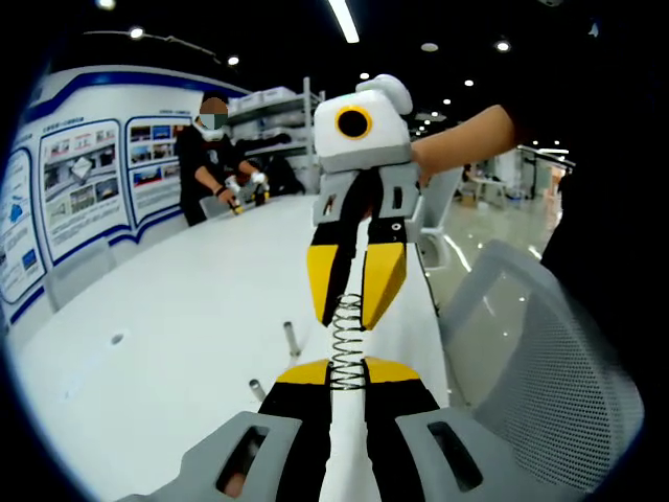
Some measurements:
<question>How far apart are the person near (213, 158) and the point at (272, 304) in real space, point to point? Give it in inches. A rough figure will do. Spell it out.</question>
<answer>Fifty-one inches</answer>
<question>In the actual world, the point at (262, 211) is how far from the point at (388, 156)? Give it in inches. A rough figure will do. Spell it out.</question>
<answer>Forty-eight inches</answer>
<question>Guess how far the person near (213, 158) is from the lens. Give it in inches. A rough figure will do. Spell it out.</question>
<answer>Forty-seven inches</answer>
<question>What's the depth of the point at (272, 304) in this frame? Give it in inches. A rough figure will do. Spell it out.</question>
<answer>Sixteen inches</answer>
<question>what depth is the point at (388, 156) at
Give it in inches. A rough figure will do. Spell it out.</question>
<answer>Six inches</answer>
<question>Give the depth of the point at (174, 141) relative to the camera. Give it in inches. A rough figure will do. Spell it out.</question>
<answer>Sixty-seven inches</answer>
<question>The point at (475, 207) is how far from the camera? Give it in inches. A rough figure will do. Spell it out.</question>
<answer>One hundred sixty inches</answer>
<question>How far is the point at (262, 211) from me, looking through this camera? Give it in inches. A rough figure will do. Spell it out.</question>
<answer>Forty-nine inches</answer>
